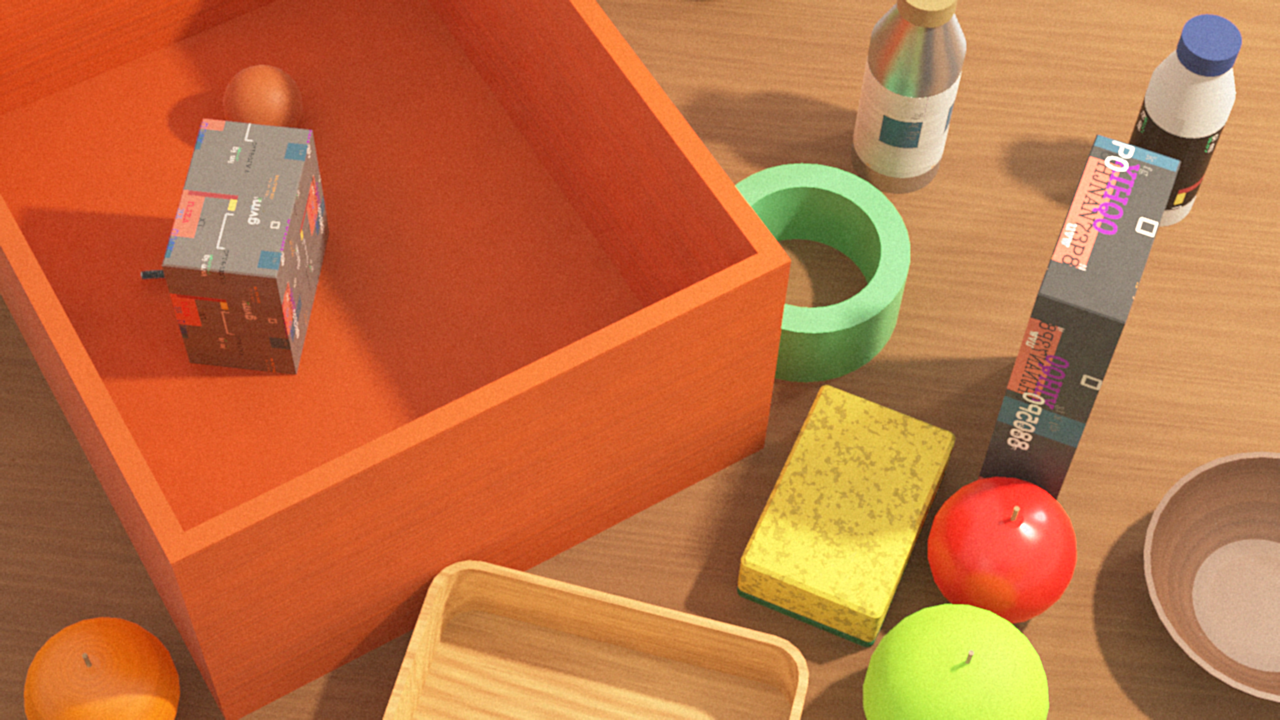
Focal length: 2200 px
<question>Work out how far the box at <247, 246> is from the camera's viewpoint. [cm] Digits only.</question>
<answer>106.8</answer>
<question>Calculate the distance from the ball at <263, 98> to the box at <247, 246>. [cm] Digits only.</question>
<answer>14.2</answer>
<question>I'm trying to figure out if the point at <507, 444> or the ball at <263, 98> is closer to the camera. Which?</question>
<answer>point at <507, 444></answer>
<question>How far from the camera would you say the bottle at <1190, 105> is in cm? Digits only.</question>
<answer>111.9</answer>
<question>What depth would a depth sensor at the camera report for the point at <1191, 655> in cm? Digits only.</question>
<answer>102.7</answer>
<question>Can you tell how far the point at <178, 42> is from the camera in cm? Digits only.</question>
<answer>125.1</answer>
